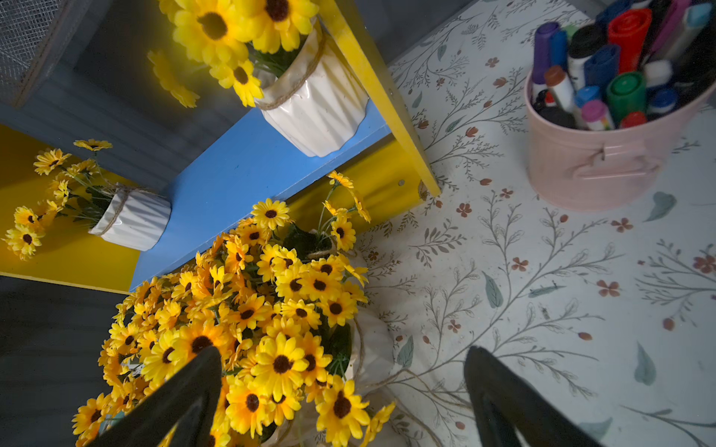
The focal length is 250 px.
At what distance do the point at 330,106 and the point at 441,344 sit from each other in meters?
0.25

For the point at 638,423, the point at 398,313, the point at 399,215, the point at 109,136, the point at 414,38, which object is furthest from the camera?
the point at 109,136

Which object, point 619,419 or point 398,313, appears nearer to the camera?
point 619,419

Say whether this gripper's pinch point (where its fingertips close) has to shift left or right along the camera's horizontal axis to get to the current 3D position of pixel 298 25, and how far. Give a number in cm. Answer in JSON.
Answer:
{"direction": "left", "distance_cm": 2.7}

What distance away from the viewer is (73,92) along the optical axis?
0.50 meters

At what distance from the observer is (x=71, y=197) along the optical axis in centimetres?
37.5

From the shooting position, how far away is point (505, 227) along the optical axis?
0.27m

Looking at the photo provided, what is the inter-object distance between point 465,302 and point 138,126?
0.73 m

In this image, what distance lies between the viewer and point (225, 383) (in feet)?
0.66

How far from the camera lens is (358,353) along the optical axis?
23.4cm

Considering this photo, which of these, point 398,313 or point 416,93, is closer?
point 398,313

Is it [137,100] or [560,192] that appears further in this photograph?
[137,100]

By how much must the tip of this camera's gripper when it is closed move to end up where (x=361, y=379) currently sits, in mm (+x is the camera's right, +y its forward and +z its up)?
(13, 141, -90)

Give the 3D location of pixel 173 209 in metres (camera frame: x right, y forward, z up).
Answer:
(-0.308, 0.447, 0.016)

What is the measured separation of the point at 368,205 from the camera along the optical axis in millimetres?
374

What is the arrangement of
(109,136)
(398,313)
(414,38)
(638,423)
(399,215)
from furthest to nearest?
(109,136), (414,38), (399,215), (398,313), (638,423)

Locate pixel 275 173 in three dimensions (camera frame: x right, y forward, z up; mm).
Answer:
(-86, 301, 51)

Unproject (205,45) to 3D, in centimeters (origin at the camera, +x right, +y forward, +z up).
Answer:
(-7.3, 13.0, 8.4)

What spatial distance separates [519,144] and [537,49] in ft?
0.45

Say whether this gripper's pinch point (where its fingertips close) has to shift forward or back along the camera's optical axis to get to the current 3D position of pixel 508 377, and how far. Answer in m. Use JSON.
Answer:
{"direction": "back", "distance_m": 0.023}

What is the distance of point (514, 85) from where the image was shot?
326 mm

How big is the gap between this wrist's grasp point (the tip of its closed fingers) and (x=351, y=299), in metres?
0.13

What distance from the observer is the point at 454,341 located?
0.849 ft

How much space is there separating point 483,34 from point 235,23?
409 millimetres

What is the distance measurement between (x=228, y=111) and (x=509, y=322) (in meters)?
0.63

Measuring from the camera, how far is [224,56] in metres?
0.13

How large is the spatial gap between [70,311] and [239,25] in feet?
3.00
